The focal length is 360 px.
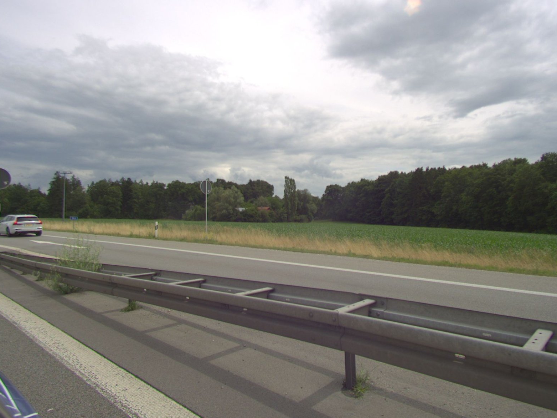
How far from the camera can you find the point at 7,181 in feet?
42.8

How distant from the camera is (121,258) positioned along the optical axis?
12.3m

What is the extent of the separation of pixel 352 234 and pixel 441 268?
156 ft

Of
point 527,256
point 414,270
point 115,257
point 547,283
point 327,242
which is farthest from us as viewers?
point 327,242

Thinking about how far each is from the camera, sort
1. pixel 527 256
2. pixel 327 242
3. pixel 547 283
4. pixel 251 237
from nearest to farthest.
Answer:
1. pixel 547 283
2. pixel 527 256
3. pixel 327 242
4. pixel 251 237

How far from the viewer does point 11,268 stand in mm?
9603

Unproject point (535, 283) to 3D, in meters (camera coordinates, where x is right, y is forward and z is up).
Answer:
(5.60, 7.68, -1.57)

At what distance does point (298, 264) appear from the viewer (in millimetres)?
11003

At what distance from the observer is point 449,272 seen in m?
9.20

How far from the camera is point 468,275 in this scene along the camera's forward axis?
8.65 metres

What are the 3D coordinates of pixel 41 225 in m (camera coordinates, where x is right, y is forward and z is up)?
(-14.50, 21.95, -0.99)

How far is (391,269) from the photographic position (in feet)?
31.9

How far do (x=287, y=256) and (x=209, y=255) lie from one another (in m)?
2.81

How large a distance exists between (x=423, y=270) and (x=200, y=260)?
6769mm

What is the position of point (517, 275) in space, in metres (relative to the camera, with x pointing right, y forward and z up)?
(6.00, 8.86, -1.62)

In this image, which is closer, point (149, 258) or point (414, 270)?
point (414, 270)

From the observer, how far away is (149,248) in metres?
16.1

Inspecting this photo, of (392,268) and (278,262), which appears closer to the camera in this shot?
(392,268)

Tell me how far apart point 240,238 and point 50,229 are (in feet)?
57.0

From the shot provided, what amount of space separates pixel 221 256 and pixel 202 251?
2.35 meters

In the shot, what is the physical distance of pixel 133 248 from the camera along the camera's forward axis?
15858mm

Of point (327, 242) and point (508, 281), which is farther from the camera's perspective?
point (327, 242)

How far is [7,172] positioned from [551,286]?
16791 millimetres
